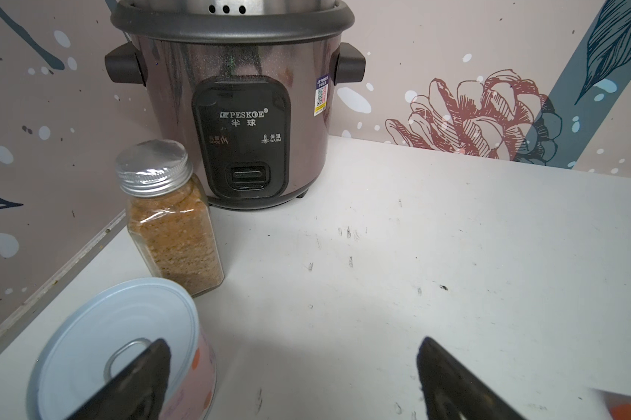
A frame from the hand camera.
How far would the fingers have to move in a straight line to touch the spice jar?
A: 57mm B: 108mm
B: 108mm
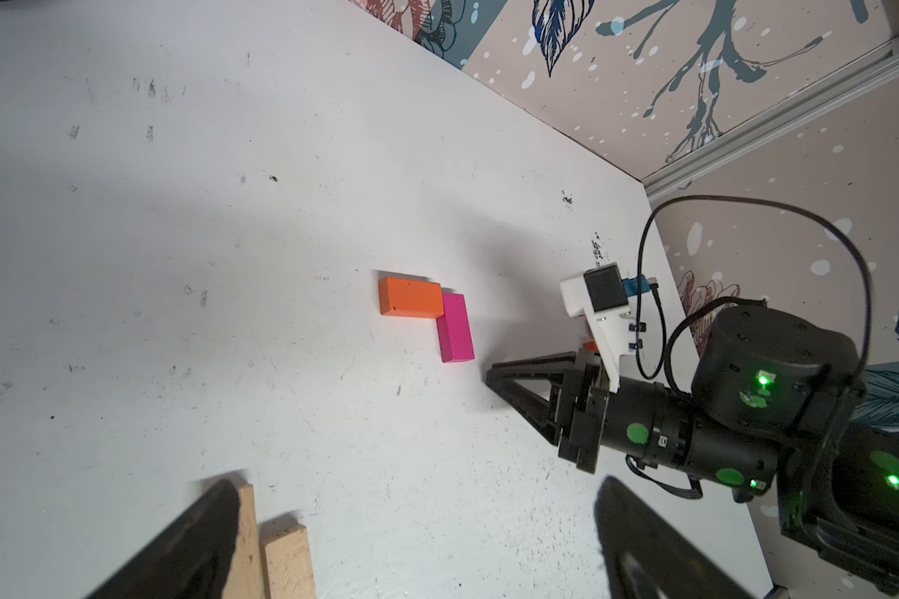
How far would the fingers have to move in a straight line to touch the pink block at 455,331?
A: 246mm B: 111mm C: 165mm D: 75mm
A: 246mm
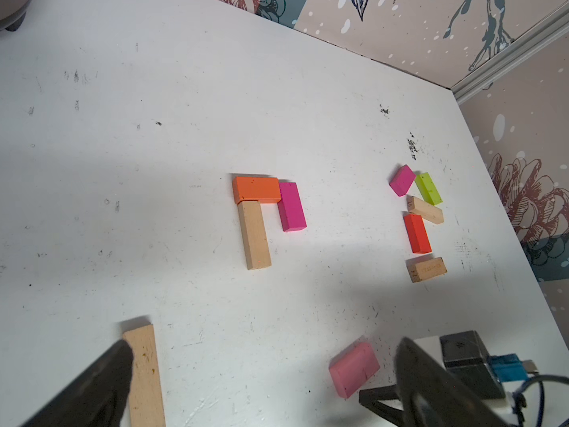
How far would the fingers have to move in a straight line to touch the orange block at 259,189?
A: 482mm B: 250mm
B: 250mm
